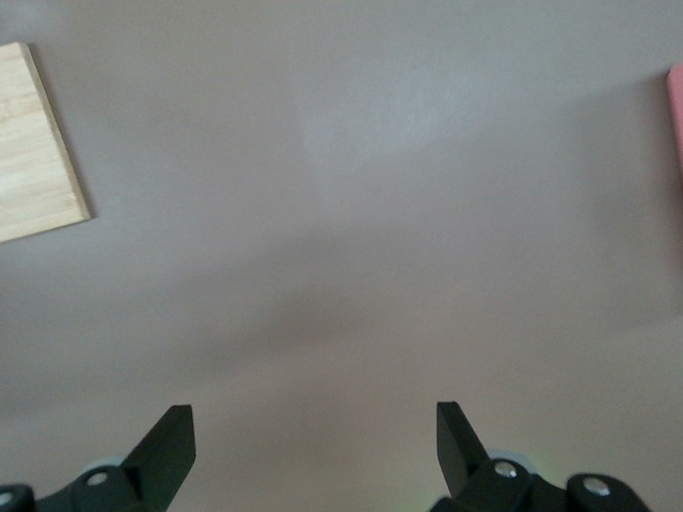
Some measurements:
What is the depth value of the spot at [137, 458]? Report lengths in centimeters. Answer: 11 cm
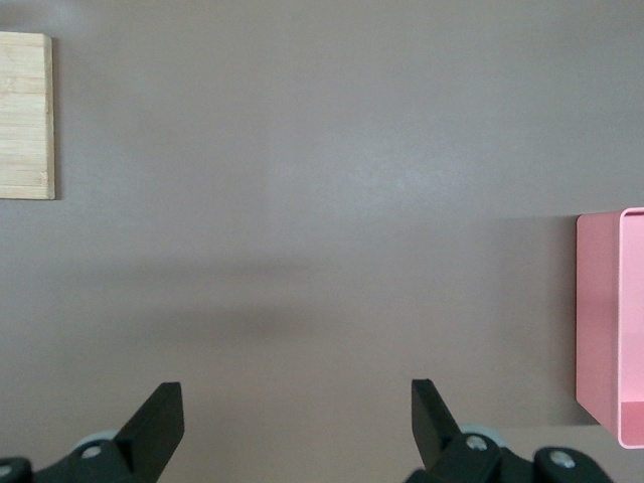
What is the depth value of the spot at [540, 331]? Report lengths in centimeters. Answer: 60 cm
